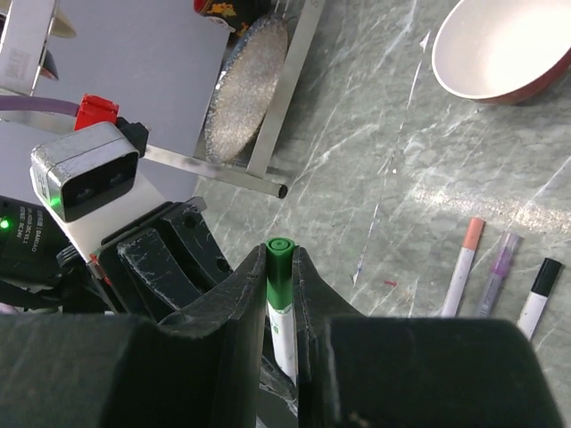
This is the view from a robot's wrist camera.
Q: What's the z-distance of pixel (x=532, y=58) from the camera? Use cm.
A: 30.8
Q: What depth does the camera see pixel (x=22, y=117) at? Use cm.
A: 38.6
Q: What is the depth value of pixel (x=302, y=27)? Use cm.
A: 50.3
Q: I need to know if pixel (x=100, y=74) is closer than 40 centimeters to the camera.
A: No.
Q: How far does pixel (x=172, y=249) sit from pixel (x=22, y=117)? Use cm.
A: 32.0
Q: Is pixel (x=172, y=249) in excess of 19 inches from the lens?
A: No.
